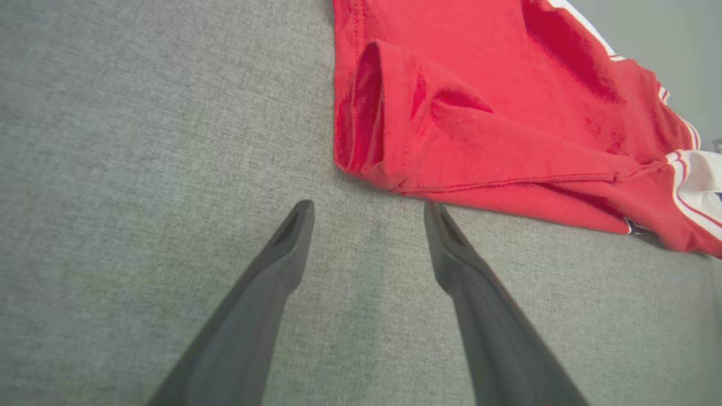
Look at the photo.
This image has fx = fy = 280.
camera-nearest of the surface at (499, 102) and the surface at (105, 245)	the surface at (105, 245)
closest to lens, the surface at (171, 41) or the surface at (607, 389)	the surface at (171, 41)
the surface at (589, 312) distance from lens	18 cm
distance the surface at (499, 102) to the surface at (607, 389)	21 cm
